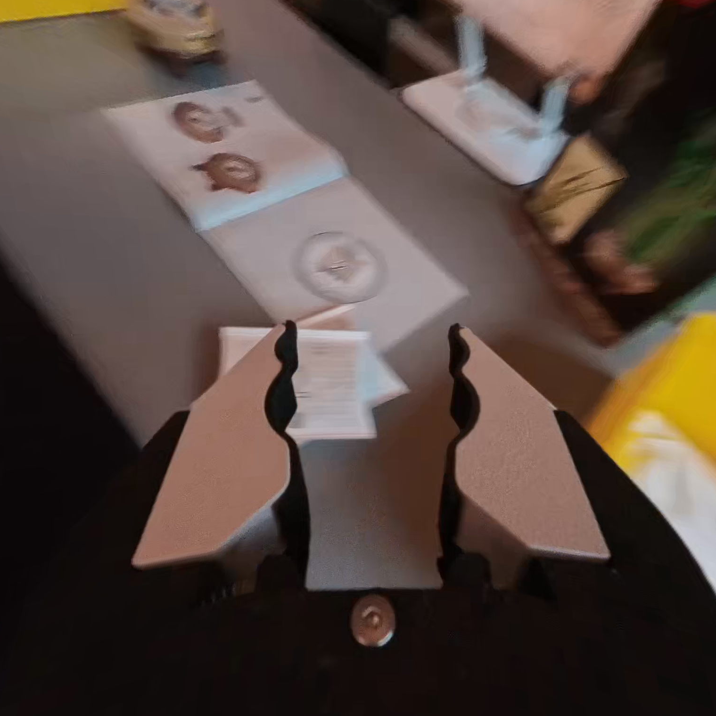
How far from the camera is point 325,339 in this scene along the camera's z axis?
31.9 centimetres

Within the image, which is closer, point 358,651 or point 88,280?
point 358,651

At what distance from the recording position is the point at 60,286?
31.8cm

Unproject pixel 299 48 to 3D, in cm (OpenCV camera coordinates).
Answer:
(-8.1, -43.9, 54.4)

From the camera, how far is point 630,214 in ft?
1.06

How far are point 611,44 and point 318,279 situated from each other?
355mm

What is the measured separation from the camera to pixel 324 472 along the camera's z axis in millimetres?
284

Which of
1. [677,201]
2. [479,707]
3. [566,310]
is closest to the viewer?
[479,707]

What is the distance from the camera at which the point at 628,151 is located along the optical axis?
0.31m

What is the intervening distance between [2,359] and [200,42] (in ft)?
1.29

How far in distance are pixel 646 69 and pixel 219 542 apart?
0.42 meters

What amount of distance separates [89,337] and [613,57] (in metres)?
0.52

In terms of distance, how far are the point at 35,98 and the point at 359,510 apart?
51.7 centimetres

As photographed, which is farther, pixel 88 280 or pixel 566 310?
pixel 566 310

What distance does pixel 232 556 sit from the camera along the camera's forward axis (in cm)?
6.5

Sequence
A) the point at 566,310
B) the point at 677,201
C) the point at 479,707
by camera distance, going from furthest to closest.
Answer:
the point at 566,310 → the point at 677,201 → the point at 479,707

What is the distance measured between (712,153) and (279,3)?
641 mm

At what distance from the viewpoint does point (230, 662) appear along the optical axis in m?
0.05

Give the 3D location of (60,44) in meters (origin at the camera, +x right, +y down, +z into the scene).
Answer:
(-0.337, -0.357, 0.453)

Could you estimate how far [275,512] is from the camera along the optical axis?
0.230ft

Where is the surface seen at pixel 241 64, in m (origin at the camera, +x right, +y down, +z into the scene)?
(-0.148, -0.380, 0.500)

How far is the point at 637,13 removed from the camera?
12.90 inches

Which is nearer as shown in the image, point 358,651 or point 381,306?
point 358,651
